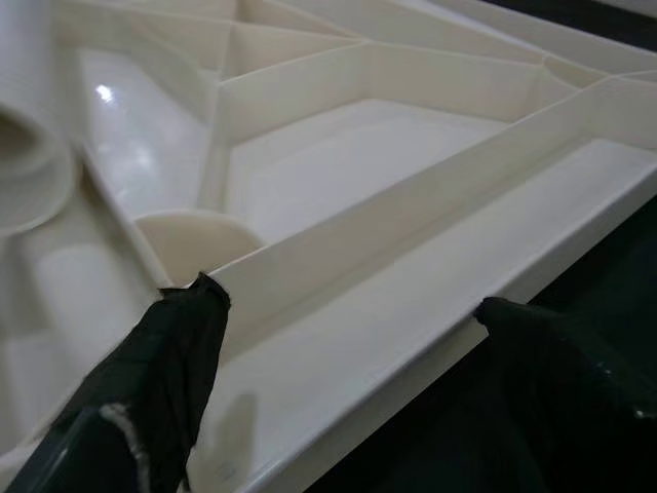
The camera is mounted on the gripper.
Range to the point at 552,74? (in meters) 0.218 m
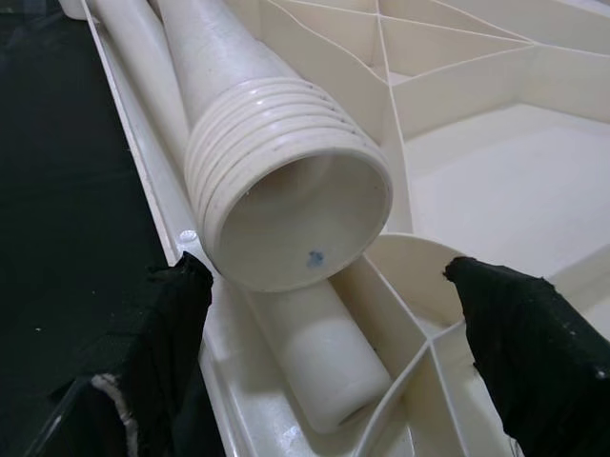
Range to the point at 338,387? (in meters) 0.104 m
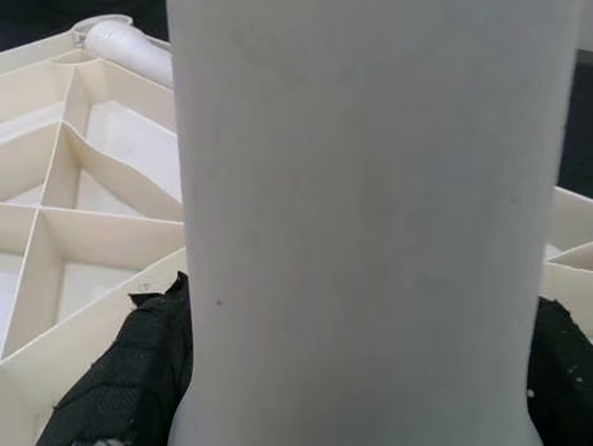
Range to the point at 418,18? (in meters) 0.046 m
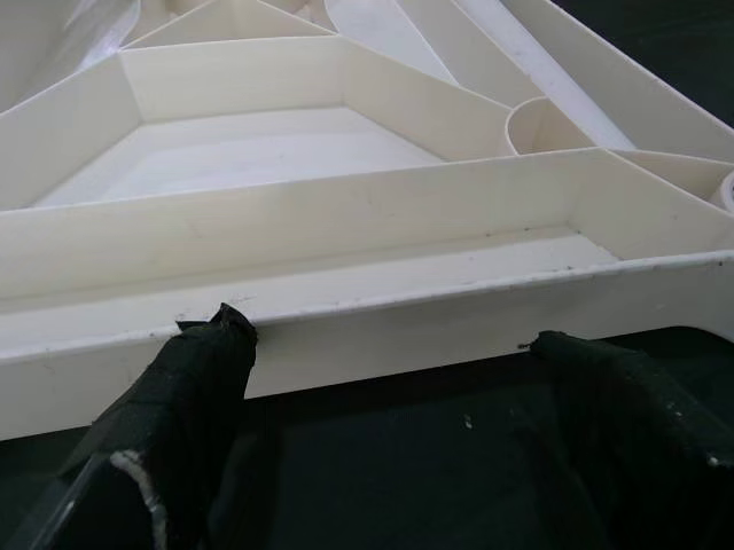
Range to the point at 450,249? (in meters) 0.163 m
